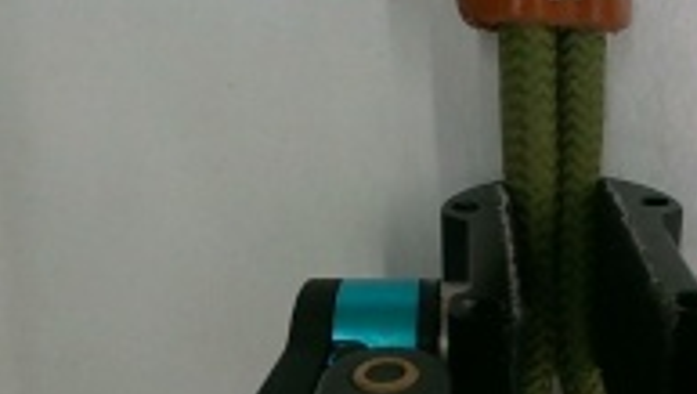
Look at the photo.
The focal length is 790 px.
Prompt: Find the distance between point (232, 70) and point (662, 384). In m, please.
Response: 0.069

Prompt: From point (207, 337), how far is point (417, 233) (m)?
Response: 0.033

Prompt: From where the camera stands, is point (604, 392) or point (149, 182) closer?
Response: point (604, 392)

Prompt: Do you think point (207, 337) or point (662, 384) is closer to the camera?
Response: point (662, 384)

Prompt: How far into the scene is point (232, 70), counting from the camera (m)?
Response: 0.109

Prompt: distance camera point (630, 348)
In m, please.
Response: 0.076

